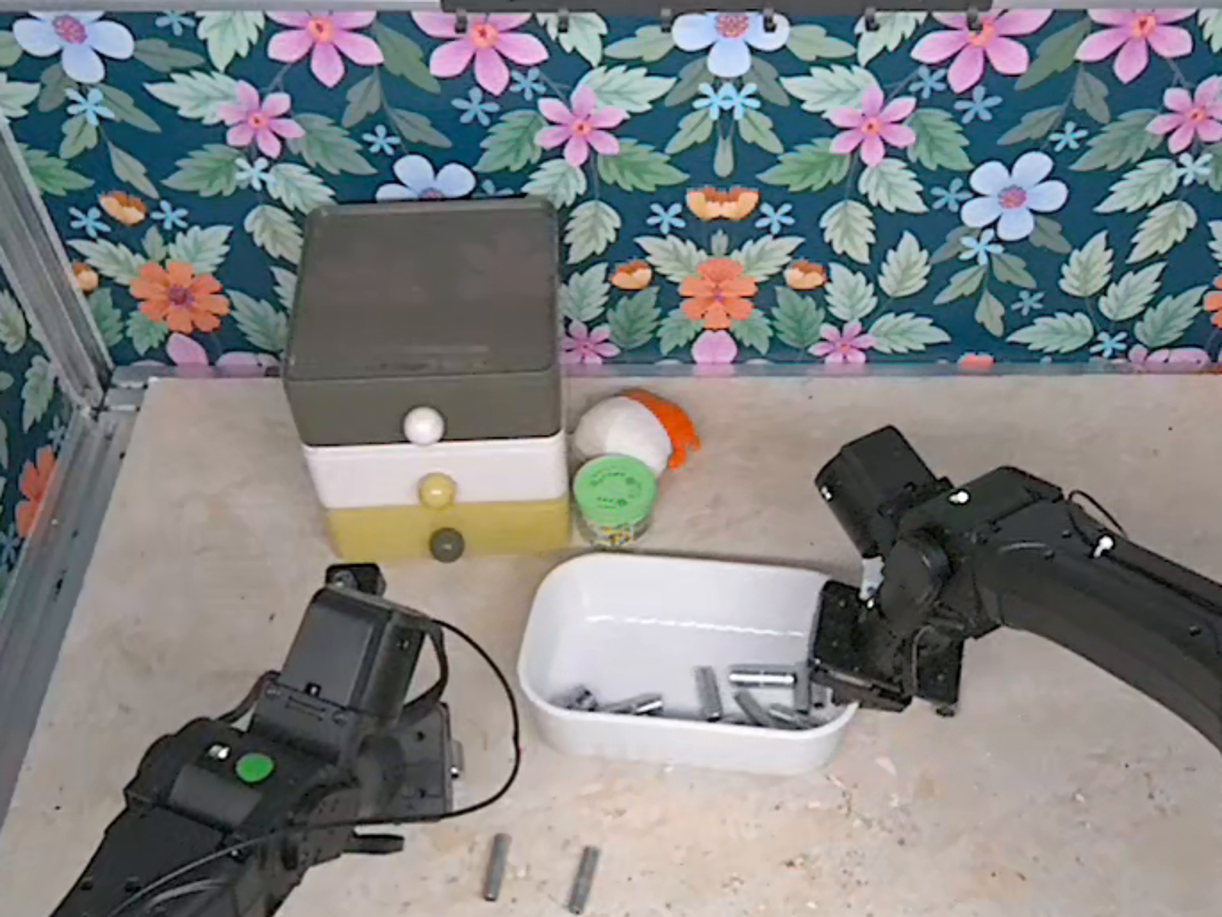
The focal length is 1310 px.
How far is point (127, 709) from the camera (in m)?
1.009
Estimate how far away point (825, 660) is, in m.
0.854
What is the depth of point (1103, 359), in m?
1.265
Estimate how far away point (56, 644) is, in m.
1.045
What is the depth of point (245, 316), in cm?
121.5
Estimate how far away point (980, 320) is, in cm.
122.3
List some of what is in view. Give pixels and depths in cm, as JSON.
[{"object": "grey white yellow drawer box", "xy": [425, 368], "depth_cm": 94.2}, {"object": "white orange ball toy", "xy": [639, 425], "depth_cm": 110.9}]
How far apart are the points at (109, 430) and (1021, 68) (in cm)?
86.3
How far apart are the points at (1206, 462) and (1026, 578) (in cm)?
59.7
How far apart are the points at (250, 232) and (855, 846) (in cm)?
72.3
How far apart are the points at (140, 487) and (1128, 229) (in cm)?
90.1
